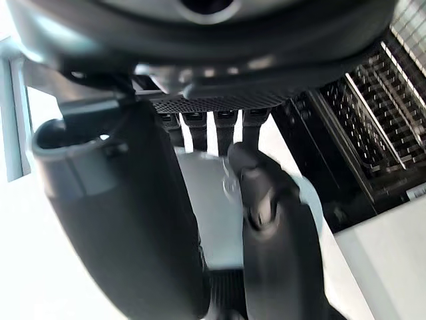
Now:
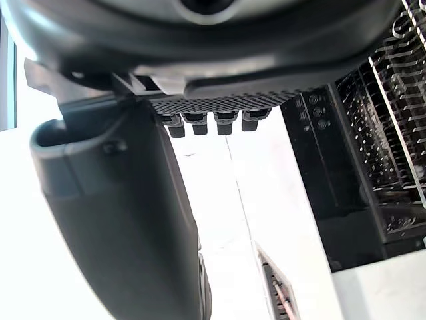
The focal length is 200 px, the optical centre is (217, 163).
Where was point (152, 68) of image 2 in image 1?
on the gripper
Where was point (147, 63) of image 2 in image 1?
on the gripper
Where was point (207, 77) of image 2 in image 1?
on the gripper
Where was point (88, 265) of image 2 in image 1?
on the gripper
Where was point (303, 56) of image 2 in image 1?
on the gripper
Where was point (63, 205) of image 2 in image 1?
on the gripper
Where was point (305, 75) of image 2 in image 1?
on the gripper
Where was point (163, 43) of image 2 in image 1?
on the gripper
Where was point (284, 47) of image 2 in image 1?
on the gripper
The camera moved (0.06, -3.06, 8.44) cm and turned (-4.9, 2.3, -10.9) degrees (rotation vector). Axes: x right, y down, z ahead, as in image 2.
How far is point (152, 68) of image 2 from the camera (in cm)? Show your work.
Match in image 1: it moves with the camera, so can't triangulate
Depth by eye ≈ 4.6 cm
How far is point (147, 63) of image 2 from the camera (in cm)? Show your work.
Match in image 1: it moves with the camera, so can't triangulate
Depth by eye ≈ 4.4 cm
